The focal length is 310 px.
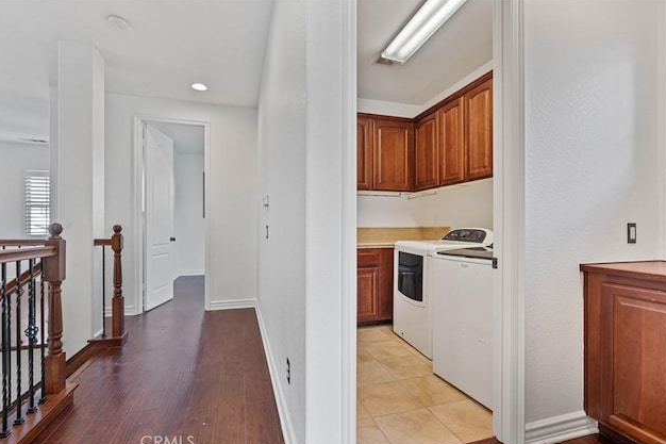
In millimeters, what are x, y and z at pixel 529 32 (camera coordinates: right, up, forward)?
(947, 915, 1503)

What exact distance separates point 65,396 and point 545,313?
270 cm

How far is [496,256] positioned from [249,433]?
1.54 metres

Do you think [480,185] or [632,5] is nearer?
[632,5]

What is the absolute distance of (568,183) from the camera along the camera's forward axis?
158 centimetres

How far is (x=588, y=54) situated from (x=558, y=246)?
102cm

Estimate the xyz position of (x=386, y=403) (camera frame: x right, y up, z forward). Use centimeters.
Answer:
(33, -111, 188)

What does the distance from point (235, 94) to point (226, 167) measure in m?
0.89

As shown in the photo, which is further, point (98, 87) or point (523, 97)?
point (98, 87)

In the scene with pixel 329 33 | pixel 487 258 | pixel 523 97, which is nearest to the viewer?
pixel 329 33

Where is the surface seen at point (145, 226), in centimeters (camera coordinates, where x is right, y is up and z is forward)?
(-228, -5, 370)

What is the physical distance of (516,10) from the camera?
1461 millimetres

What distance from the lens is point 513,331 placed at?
144 centimetres

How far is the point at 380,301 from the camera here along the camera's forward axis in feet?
10.7

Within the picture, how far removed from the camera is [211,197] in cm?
385

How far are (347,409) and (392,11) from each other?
231cm

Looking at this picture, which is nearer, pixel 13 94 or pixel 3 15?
pixel 3 15

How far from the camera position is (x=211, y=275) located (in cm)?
382

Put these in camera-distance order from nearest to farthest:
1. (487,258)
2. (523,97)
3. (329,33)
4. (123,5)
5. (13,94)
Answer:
(329,33) < (523,97) < (487,258) < (123,5) < (13,94)

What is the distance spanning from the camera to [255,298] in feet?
12.8

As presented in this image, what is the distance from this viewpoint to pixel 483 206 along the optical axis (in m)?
2.86

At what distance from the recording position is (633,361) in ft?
4.63

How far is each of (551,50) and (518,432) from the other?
186 centimetres
